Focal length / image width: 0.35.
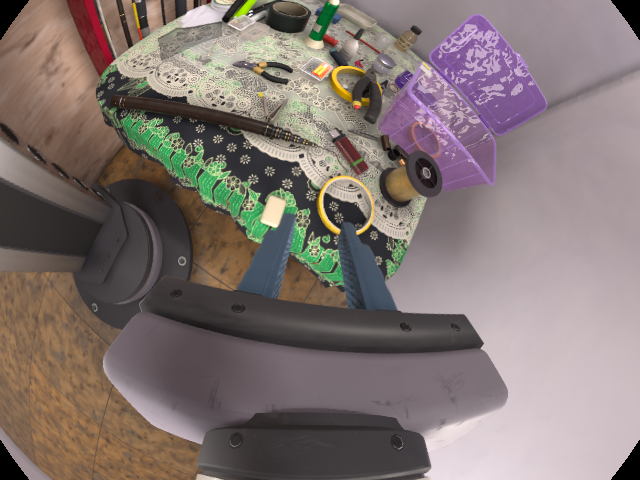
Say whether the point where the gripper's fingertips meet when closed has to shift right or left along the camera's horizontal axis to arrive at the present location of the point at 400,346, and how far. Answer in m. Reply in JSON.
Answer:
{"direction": "right", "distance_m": 0.029}

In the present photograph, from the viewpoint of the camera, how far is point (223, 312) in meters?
0.066

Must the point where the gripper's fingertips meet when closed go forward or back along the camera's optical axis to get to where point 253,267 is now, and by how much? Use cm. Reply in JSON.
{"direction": "back", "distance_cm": 9.6}

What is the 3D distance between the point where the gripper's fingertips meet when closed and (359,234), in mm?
130

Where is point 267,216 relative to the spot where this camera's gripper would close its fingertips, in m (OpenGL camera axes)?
(-0.061, 0.019, -0.063)

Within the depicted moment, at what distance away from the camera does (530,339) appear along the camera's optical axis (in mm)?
226

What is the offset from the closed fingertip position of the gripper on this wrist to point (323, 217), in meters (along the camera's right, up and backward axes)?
(0.007, 0.020, -0.089)

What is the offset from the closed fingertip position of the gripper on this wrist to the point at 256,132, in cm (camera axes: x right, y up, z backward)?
(-8.3, 13.6, -6.7)

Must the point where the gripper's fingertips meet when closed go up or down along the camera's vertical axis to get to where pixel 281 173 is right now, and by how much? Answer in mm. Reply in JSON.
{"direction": "up", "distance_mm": 80}

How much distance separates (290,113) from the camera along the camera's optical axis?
0.308 m

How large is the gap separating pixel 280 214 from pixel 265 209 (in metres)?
0.020

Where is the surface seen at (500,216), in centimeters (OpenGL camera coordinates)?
(43.1, 5.6, -42.2)

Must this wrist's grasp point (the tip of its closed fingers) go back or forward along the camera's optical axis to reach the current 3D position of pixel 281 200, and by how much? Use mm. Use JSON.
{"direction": "forward", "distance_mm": 72}

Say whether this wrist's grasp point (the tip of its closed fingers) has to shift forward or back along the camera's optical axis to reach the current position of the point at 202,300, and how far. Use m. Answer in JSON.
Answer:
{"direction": "back", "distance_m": 0.140}

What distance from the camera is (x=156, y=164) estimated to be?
0.607 meters

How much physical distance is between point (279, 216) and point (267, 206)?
0.064 ft

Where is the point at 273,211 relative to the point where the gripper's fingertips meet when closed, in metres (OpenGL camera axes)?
(-0.055, 0.026, -0.067)

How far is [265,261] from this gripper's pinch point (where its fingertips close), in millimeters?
95

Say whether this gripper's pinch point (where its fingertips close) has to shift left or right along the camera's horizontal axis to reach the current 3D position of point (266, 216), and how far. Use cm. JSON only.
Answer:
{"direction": "left", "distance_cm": 6.3}

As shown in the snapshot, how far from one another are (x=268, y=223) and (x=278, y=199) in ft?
0.109
